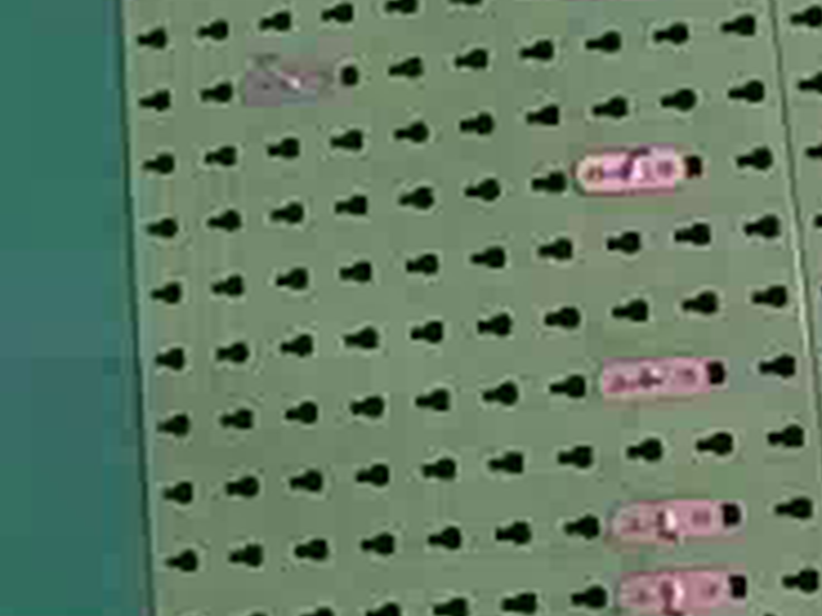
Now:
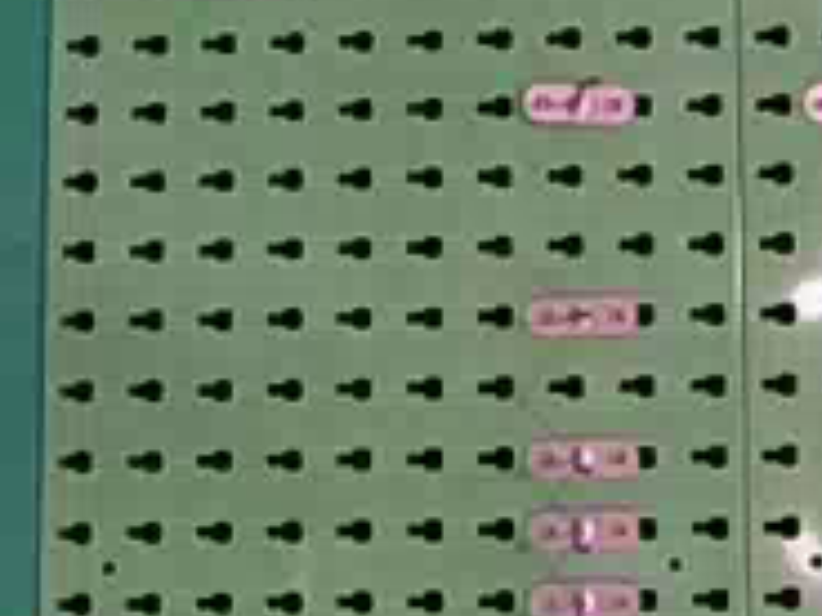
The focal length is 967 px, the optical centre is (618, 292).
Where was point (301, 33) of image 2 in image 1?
[358, 130]
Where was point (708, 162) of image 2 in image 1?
[763, 215]
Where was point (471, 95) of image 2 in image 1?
[525, 173]
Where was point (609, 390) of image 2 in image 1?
[687, 450]
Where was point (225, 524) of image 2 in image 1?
[326, 610]
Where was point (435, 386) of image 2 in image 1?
[516, 460]
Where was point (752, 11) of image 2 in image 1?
[793, 61]
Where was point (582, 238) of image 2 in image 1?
[647, 303]
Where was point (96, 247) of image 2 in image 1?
[185, 354]
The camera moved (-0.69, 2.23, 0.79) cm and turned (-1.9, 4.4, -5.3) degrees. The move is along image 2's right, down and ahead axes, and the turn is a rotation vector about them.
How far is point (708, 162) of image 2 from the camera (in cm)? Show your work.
Match in image 1: (763, 215)
Lens distortion: small
With the camera's turn undone = (763, 215) rotated by (1.9, -4.4, 5.3) degrees = (696, 194)
Parallax in y = 194 - 162 = 32 px
Pixels from centre = 194 - 292 = -98 px
Depth = (focal length * move down - pixels from centre * move ahead) / parallax = (967 * 2.23 - (-98) * 0.79) / 32 = (2156.41 - (-77.42)) / 32 = 2233.83 / 32 = 69.8 cm
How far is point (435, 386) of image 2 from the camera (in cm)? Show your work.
Match in image 1: (516, 460)
Lens distortion: small
With the camera's turn undone = (516, 460) rotated by (1.9, -4.4, 5.3) degrees = (427, 415)
Parallax in y = 415 - 386 = 29 px
Pixels from centre = 415 - 292 = 123 px
Depth = (focal length * move down - pixels from centre * move ahead) / parallax = (967 * 2.23 - 123 * 0.79) / 29 = (2156.41 - 97.17) / 29 = 2059.24 / 29 = 71.0 cm
